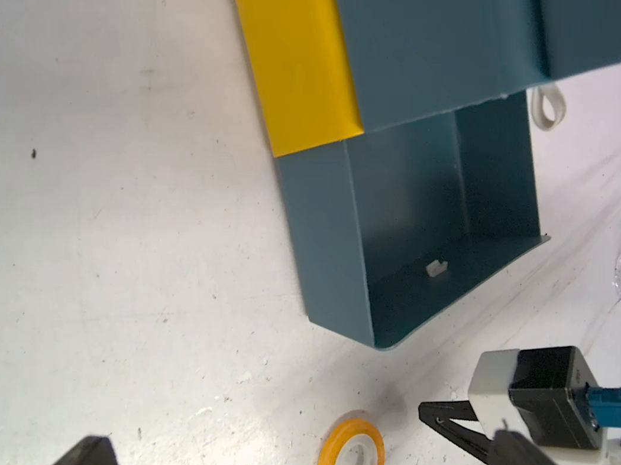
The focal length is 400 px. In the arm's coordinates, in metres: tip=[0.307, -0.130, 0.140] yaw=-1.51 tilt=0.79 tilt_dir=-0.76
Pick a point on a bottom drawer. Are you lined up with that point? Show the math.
Bottom drawer: pixel (440, 236)
Going straight down, the gripper lands at: (136, 339)
Offset right in the image ≈ 0.238 m
Offset up in the image ≈ 0.047 m
Image right, in the arm's axes = (cos(yaw), sin(yaw)) = (cos(-1.51), sin(-1.51)) = (0.061, -0.998)
Image up, in the arm's axes = (-sin(yaw), cos(yaw)) = (0.998, 0.061)
Move = offset right × image right + offset up × image up = 0.238 × (0.061, -0.998) + 0.047 × (0.998, 0.061) = (0.061, -0.235) m
New position = tip + move = (0.307, -0.130) + (0.061, -0.235) = (0.368, -0.365) m
Length of the move = √(0.061² + (-0.235)²) = 0.243 m
Lined up (within 0.02 m)? 0.243 ≥ 0.02, so no
